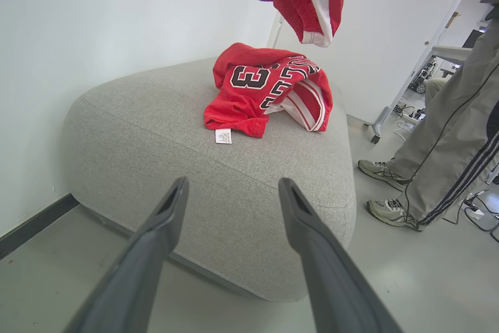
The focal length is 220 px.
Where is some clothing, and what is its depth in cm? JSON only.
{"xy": [484, 126], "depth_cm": 59.7}
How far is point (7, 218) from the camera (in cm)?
40.3
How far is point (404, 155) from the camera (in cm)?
98.9
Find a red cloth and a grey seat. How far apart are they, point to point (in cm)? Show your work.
Red cloth: at (268, 81), depth ≈ 36.9 cm
Grey seat: at (139, 140), depth ≈ 34.8 cm
Gap in the image plane ≈ 22.7 cm
Depth gap = 36.9 - 34.8 = 2.1 cm
Distance = sqrt(gap in the image plane^2 + depth gap^2) = sqrt(22.7^2 + 2.1^2) = 22.8 cm
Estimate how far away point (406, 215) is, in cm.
82.9
